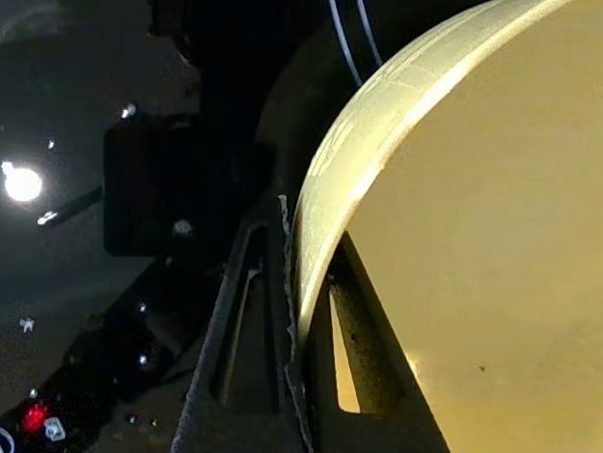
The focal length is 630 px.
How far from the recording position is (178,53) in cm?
14.4

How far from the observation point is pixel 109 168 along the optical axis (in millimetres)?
148

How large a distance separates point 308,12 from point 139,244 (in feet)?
0.226

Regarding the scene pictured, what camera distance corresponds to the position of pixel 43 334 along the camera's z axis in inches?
6.19

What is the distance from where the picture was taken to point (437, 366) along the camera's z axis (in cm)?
19.1

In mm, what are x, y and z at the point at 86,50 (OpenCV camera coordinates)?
(-49, -40, 139)

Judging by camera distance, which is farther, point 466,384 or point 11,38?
point 466,384

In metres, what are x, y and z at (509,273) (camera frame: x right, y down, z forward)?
(0.060, 0.014, 0.191)

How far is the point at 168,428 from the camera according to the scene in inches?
6.83

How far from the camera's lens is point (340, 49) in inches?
5.97

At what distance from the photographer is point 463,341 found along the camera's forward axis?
193 mm

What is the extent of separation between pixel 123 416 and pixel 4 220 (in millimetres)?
64

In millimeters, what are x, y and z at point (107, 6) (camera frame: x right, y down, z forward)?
(-43, -49, 137)

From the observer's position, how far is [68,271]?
0.154m

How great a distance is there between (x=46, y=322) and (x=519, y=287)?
135 millimetres

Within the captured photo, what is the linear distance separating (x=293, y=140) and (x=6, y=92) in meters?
0.068

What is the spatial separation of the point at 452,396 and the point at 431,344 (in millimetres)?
17

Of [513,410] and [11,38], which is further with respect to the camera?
[513,410]

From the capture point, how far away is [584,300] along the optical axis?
19.3 centimetres
